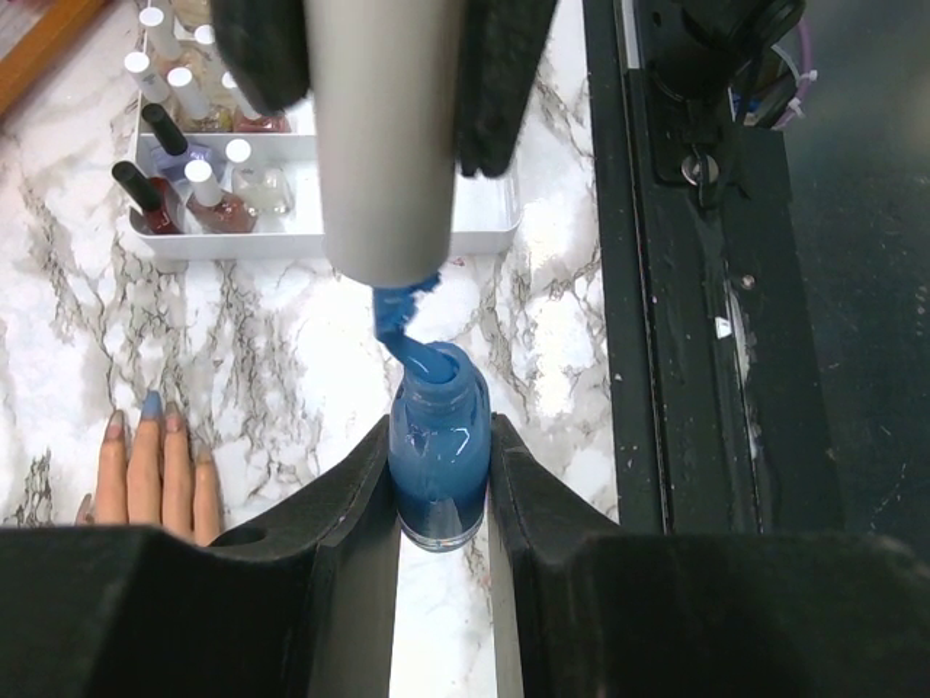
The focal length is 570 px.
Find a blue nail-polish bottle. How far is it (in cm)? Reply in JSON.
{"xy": [441, 420], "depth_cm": 10.2}
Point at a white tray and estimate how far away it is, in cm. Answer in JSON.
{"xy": [488, 211], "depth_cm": 43.2}
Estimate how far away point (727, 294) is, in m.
0.43
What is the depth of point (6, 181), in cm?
40.7
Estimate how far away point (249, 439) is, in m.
0.38
